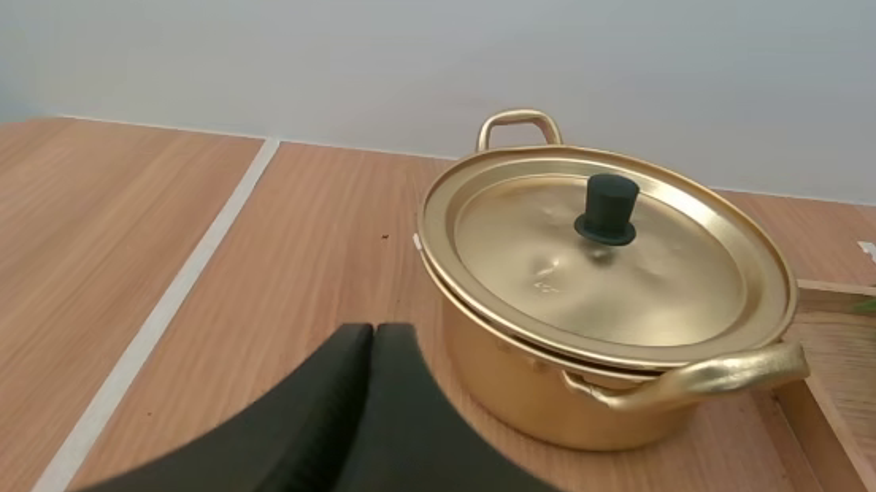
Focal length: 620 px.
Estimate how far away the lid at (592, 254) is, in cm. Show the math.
Real span ≈ 16.5 cm
Endpoints: (434, 183), (777, 337)
Span in the image = √((777 − 434)² + (337 − 183)²) = 376 px
Distance from the camera = focal length × real span ÷ span in the image = 620 × 16.5 ÷ 376 = 27.2 cm
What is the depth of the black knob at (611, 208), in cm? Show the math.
Real span ≈ 3.0 cm
Endpoints: (601, 241), (622, 176)
Span in the image = √((622 − 601)² + (241 − 176)²) = 68 px
Distance from the camera = focal length × real span ÷ span in the image = 620 × 3.0 ÷ 68 = 27.4 cm
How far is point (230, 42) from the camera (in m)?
0.455
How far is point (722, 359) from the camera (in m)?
0.197
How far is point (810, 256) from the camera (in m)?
0.421
